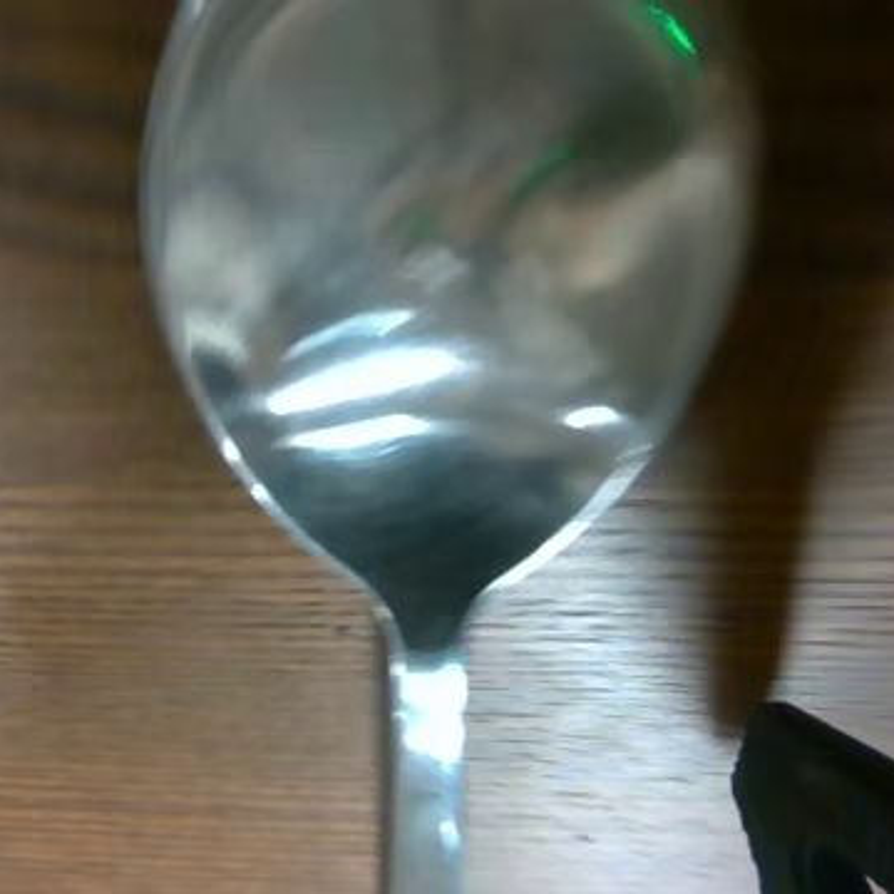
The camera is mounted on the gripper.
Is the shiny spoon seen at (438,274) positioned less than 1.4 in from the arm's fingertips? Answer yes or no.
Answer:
No.
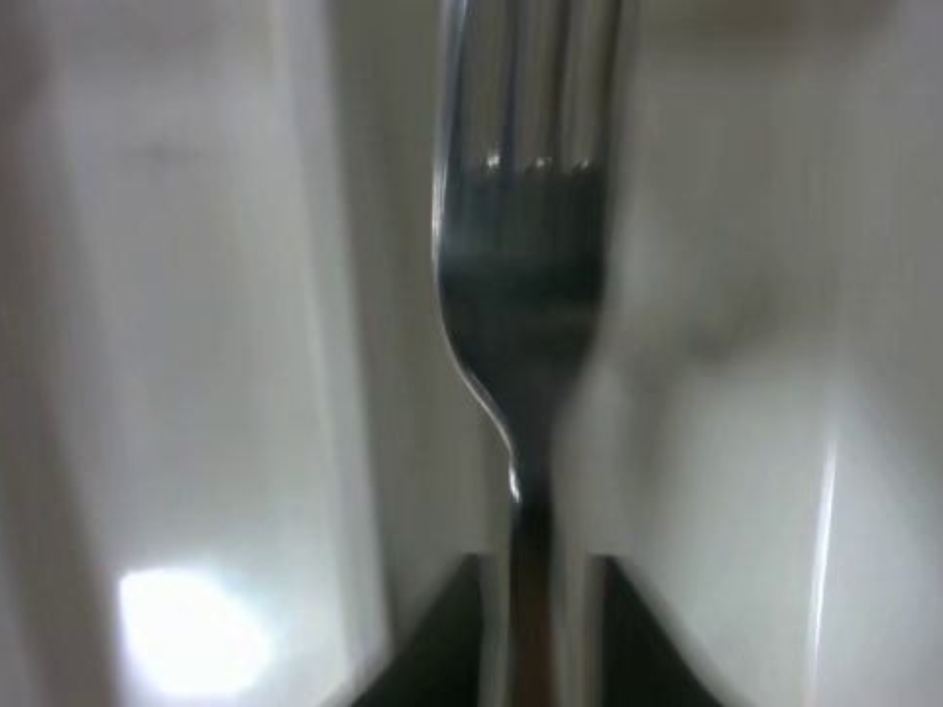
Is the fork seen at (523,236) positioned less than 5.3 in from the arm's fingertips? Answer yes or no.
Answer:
Yes.
